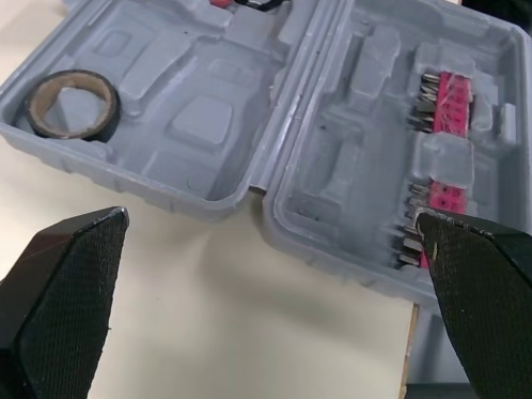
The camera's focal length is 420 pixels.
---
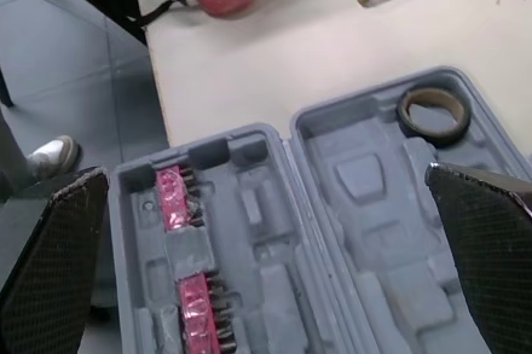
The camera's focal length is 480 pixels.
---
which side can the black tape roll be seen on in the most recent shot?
right

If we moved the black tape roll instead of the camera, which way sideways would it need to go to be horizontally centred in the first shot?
right

